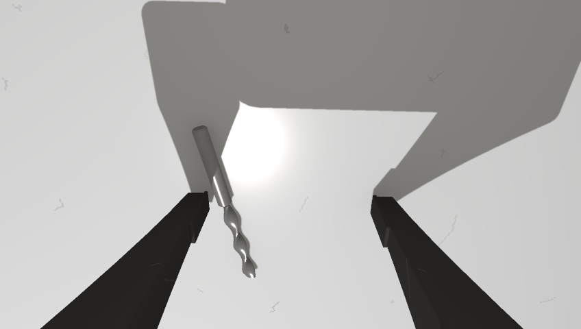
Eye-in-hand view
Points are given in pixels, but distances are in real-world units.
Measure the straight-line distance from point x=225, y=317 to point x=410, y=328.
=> 106 mm
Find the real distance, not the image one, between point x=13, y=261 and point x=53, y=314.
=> 41 mm
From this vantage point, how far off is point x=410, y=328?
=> 184 mm
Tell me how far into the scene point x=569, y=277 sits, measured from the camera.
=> 164 mm
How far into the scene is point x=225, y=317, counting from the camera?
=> 182 mm
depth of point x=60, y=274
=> 169 mm
